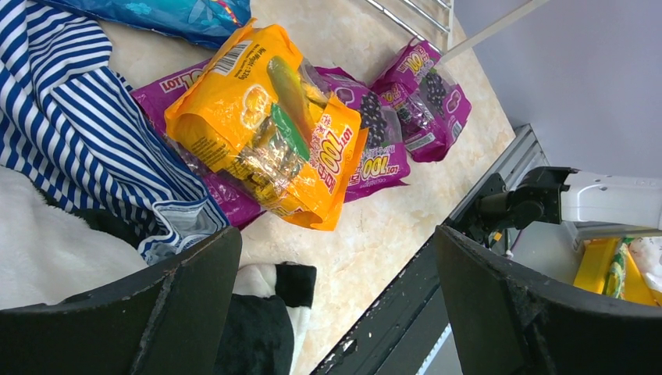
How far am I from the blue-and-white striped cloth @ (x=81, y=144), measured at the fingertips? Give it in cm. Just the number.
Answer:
25.2
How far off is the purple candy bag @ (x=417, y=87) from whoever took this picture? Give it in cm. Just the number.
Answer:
47.6
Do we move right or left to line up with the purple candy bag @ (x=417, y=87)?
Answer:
right
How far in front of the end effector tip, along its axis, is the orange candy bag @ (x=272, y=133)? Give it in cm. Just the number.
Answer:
13.2
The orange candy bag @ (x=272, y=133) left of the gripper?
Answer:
yep
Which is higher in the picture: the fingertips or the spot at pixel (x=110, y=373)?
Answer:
the fingertips
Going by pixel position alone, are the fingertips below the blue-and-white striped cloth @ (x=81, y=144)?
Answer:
yep
